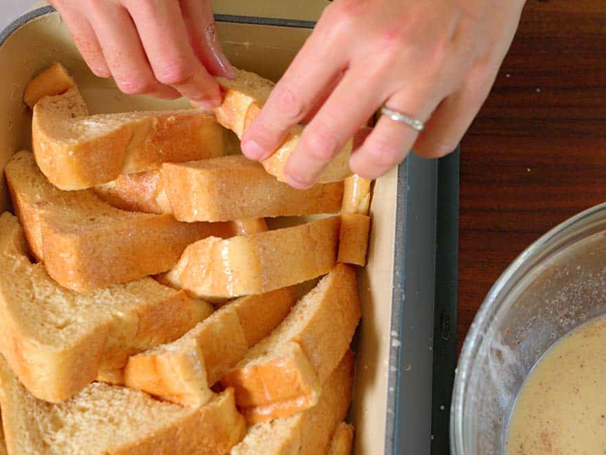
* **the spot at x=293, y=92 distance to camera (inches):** 16.9
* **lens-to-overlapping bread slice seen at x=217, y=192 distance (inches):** 19.5
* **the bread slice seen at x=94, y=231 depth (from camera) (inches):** 19.3
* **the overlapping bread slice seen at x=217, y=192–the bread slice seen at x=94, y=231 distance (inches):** 2.3
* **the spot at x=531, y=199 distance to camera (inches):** 21.7
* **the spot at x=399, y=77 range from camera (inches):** 16.4
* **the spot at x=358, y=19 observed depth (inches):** 16.3
